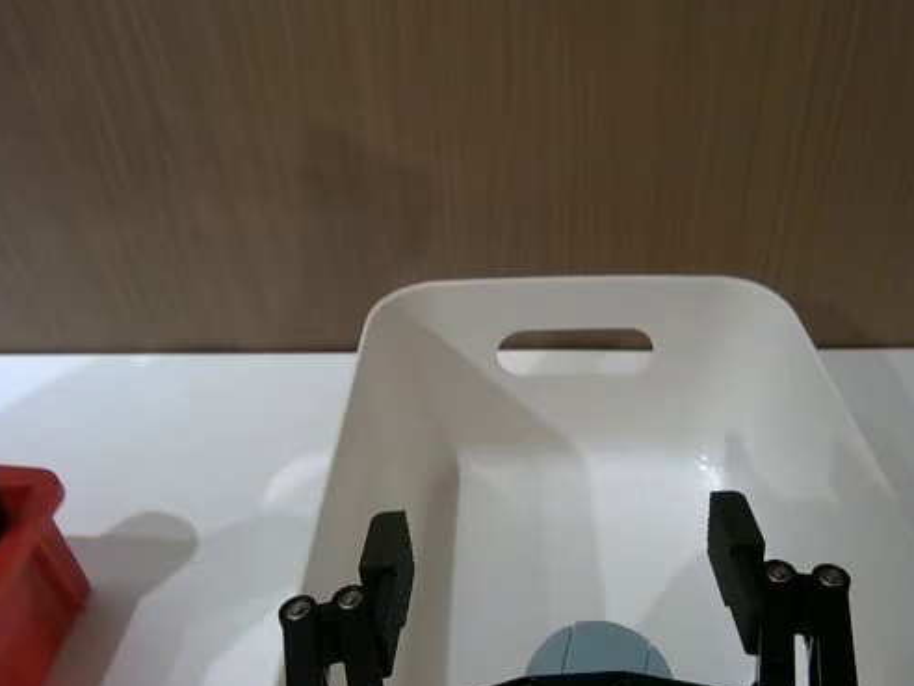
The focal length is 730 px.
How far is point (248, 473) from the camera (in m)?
0.409
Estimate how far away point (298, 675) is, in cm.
12.4
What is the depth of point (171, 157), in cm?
40.9
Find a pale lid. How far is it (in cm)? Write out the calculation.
Location: (597, 653)
Endpoints: (538, 648), (658, 650)
Size in the image = √((658 - 538)² + (650 - 648)²) = 120 px
Real size ≈ 4.1 cm
Depth = focal length · real size / size in the image = 730 · 4.1 / 120 = 24.9 cm
